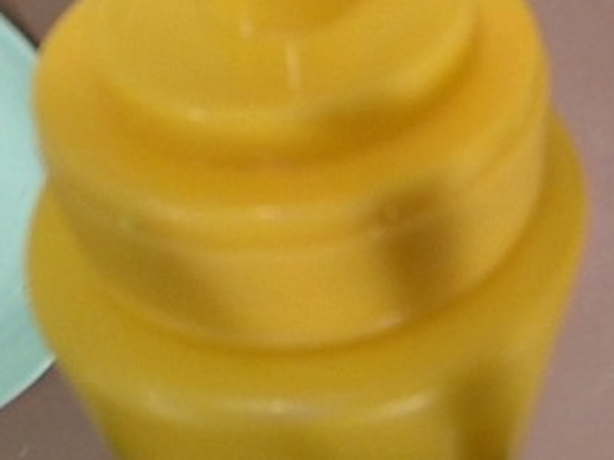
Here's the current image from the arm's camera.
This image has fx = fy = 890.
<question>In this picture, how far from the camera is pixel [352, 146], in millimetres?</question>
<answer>74 millimetres</answer>
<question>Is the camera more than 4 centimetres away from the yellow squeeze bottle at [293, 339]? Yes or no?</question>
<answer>yes</answer>
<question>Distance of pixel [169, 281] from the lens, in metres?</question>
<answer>0.074 metres</answer>
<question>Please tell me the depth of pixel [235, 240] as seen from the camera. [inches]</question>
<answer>2.8 inches</answer>
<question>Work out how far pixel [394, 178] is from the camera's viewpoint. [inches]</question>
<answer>2.9 inches</answer>
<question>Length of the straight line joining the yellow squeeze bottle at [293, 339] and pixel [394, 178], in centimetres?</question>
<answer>1.6 centimetres</answer>
